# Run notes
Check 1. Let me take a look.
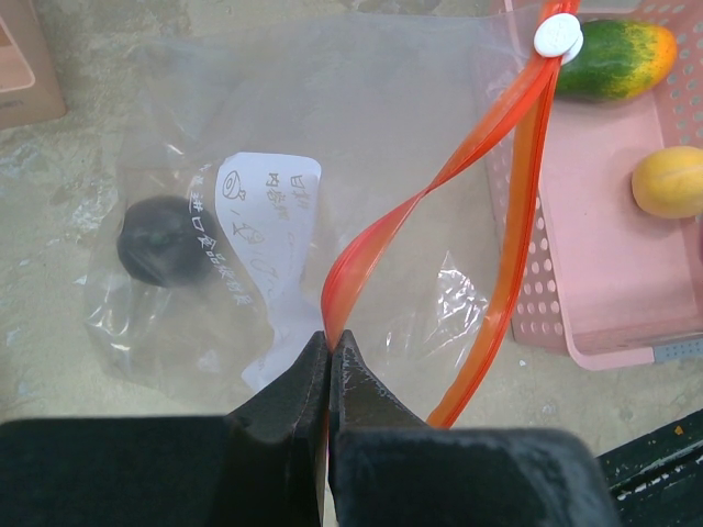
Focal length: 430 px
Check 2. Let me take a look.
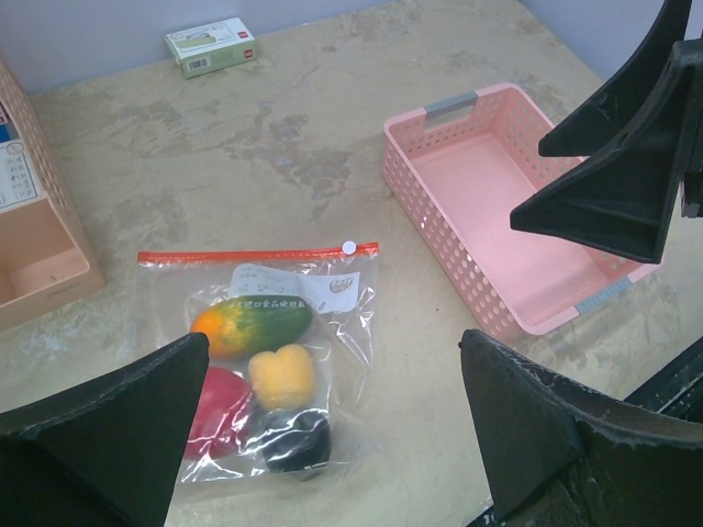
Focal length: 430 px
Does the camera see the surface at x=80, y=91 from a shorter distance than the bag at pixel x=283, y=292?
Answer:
No
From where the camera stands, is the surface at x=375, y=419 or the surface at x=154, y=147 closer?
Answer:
The surface at x=375, y=419
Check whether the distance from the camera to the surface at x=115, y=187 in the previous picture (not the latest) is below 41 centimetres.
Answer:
Yes
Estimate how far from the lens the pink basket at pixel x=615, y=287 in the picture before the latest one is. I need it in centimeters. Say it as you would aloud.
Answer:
Thirty-eight centimetres
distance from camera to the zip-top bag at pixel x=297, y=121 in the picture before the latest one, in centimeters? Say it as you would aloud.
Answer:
Thirty-five centimetres
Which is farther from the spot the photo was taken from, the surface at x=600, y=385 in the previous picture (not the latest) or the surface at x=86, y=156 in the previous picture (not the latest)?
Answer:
The surface at x=600, y=385 in the previous picture (not the latest)
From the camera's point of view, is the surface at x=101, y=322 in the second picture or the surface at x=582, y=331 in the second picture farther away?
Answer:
The surface at x=582, y=331 in the second picture
